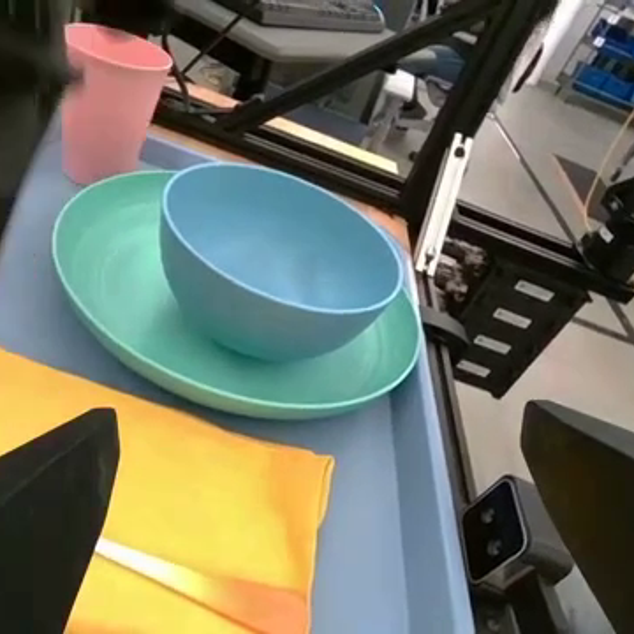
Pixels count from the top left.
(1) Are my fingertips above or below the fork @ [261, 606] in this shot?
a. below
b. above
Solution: b.
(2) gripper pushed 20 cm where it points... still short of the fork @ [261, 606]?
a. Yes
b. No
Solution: b.
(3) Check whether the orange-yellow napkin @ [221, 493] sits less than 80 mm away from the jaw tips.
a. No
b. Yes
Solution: a.
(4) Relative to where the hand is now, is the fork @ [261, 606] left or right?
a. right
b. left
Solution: b.
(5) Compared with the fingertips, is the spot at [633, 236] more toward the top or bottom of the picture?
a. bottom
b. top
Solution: b.
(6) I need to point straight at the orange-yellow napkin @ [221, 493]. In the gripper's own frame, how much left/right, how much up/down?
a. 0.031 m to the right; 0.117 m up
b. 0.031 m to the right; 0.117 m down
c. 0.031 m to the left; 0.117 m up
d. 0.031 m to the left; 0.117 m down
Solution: d.
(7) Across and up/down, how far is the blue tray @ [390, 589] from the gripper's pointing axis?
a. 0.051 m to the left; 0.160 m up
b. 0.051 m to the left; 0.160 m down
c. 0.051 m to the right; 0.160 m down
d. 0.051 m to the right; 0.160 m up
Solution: c.
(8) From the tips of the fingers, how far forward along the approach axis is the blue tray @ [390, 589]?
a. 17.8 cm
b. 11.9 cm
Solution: b.
